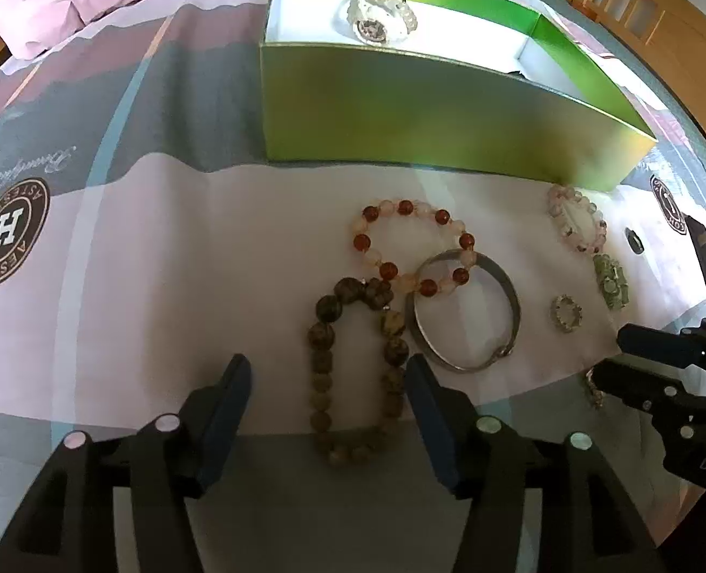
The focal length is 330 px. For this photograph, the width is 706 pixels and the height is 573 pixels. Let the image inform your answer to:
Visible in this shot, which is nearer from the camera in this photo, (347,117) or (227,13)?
(347,117)

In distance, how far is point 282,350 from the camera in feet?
0.427

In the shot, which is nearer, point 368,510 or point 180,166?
point 368,510

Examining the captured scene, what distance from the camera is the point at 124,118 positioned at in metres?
0.167

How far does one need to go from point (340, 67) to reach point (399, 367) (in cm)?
12.8

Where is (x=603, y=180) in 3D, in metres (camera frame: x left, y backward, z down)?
(-0.199, -0.197, -0.080)

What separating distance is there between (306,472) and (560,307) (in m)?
0.154

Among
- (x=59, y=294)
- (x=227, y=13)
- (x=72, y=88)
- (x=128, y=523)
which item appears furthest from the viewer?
(x=227, y=13)

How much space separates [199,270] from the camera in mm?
134

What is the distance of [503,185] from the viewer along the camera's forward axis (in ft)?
0.619

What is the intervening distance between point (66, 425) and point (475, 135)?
0.821ft

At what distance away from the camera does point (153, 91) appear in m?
0.175

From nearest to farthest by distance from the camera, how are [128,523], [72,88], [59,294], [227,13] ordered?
[128,523]
[59,294]
[72,88]
[227,13]

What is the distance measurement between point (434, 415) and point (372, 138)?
0.133 m

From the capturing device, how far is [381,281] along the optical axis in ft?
0.473

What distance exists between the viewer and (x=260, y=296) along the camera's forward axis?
0.451 ft

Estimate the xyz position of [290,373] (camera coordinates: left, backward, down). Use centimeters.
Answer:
(2.4, -12.7, 3.5)

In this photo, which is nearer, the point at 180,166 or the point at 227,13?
the point at 180,166

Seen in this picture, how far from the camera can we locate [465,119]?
148mm

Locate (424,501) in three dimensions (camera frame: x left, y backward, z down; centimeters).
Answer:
(-3.1, -11.4, 8.8)

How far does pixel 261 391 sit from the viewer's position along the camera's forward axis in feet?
0.401

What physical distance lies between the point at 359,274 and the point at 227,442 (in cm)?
9.2

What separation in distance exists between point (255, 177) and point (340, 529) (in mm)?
169
